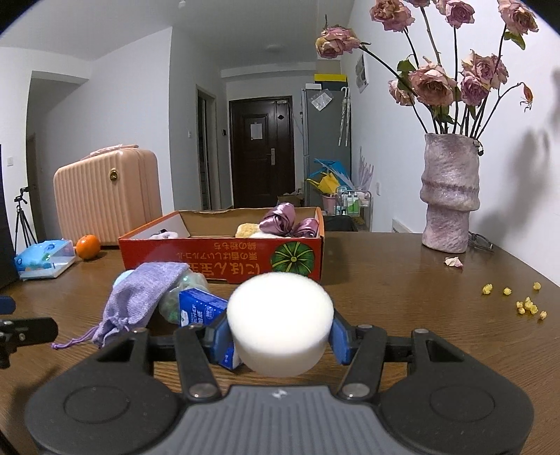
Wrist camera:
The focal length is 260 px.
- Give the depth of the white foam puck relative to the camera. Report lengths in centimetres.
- ~11.3 centimeters.
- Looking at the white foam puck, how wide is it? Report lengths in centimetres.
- ~4.7 centimeters.
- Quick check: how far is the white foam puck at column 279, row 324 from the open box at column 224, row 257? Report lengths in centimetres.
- ~25.6 centimeters.
